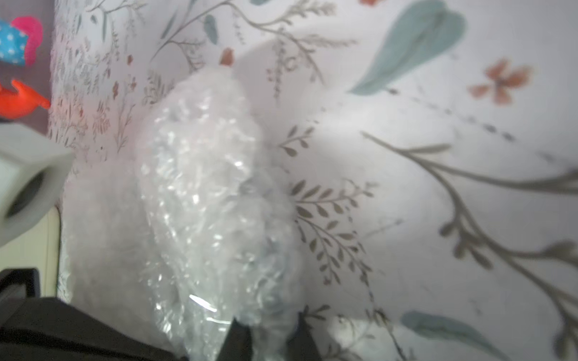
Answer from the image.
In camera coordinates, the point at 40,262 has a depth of 328 millimetres.
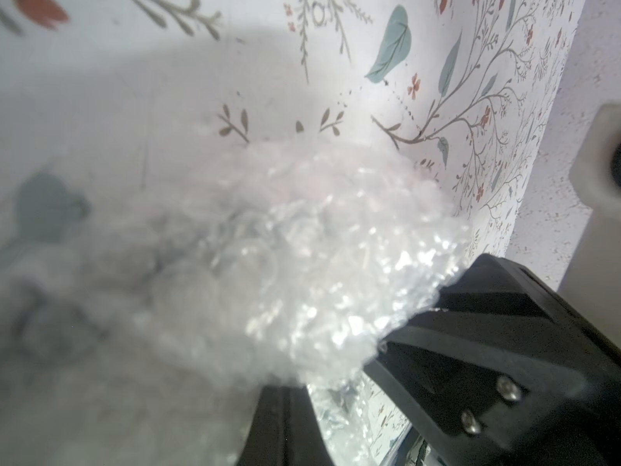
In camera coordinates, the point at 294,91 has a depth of 79 millimetres.
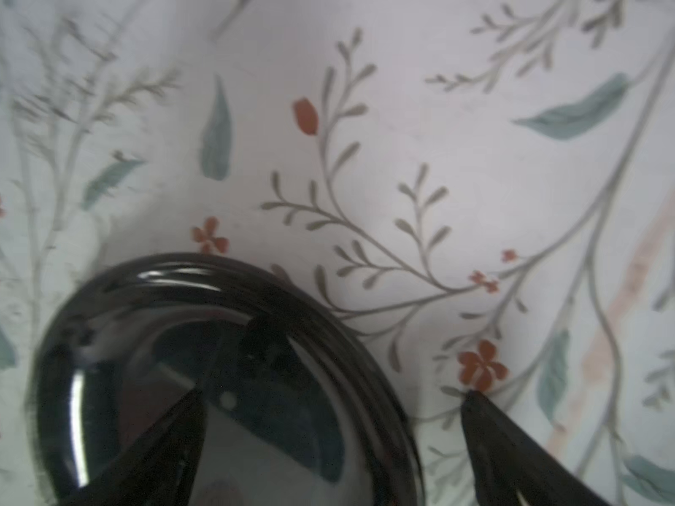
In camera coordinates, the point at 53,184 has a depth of 113 millimetres.
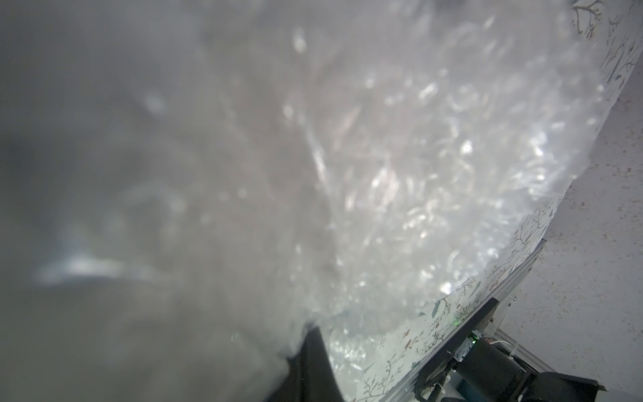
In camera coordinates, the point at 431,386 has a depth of 307 millimetres.
